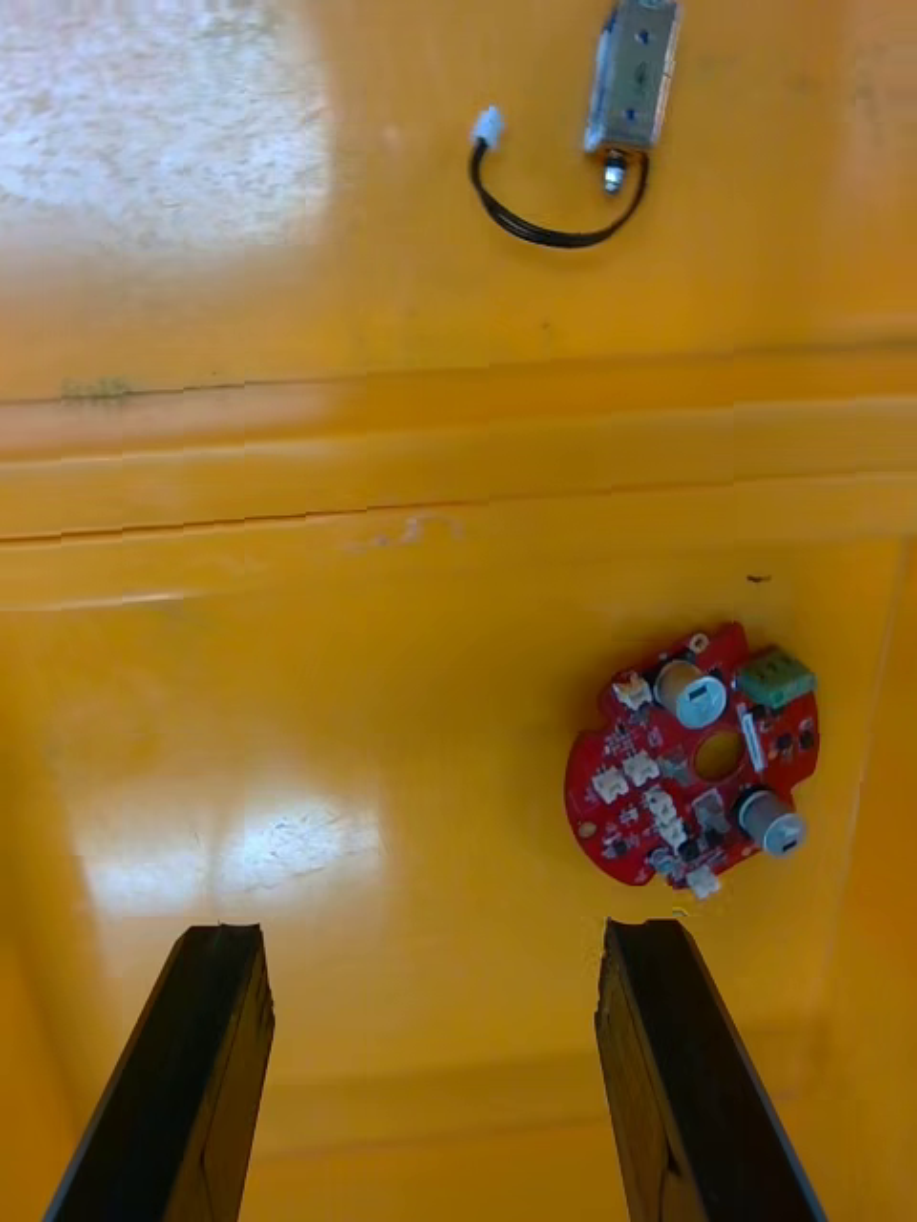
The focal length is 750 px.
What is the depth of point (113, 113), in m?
0.171
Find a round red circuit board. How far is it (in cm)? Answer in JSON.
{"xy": [639, 795], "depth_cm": 23.8}
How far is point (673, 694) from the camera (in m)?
0.216
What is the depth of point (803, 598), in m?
0.235
